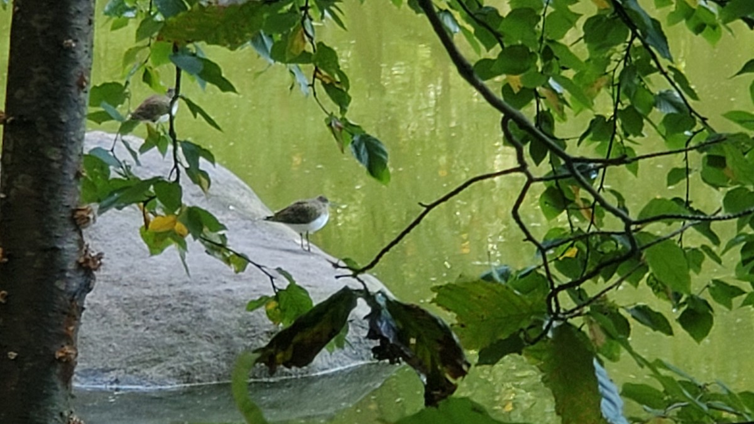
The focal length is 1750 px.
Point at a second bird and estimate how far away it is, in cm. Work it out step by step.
Position in the image: (304, 217)
Endpoints: (265, 220), (328, 211)
Size in pixels = √((328 − 265)² + (220 − 211)²) = 64 px
Real size ≈ 16.4 cm
Depth = focal length × real size ÷ size in pixels = 1750 × 16.4 ÷ 64 = 448.4 cm
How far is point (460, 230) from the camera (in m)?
4.924
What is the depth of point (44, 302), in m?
1.663
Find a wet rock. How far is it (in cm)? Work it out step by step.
Position in the image: (201, 302)
Endpoints: (86, 304), (377, 281)
Size in pixels = √((377 − 86)² + (304 − 281)²) = 292 px
Real size ≈ 68.0 cm
Depth = focal length × real size ÷ size in pixels = 1750 × 68.0 ÷ 292 = 407.5 cm
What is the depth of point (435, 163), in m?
5.784
